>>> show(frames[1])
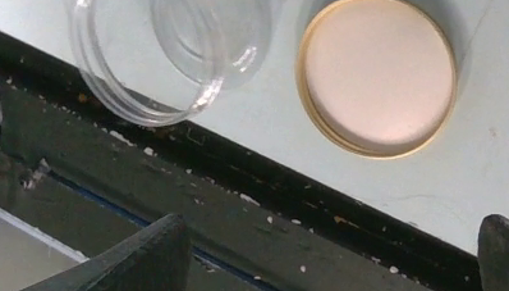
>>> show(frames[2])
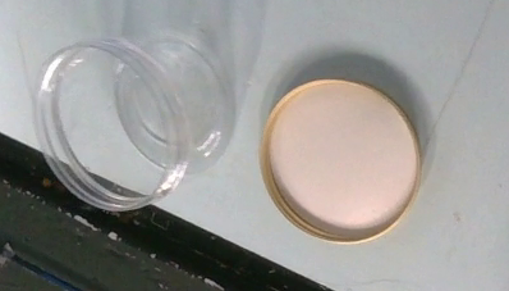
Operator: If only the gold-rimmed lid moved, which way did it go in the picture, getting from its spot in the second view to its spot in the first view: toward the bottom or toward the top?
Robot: toward the top
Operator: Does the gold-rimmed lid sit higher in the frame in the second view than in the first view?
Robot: no
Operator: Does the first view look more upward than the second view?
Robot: no
